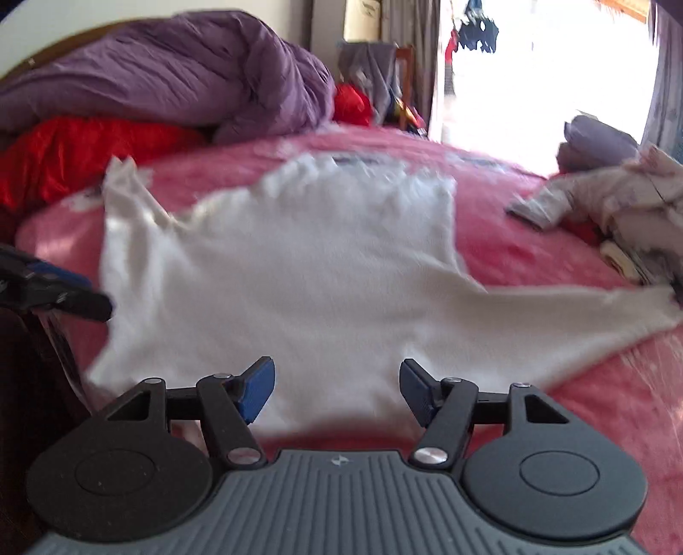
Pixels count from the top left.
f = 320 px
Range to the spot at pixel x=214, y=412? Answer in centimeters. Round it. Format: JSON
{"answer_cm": 7}

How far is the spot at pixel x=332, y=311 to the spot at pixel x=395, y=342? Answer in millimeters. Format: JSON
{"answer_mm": 48}

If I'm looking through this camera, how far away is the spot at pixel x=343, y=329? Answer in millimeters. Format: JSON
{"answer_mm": 184}

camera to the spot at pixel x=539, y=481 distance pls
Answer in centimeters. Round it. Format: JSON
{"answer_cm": 4}

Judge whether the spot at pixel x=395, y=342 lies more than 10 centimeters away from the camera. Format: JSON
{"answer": true}

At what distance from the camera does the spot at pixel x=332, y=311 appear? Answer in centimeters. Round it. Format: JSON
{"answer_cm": 20}

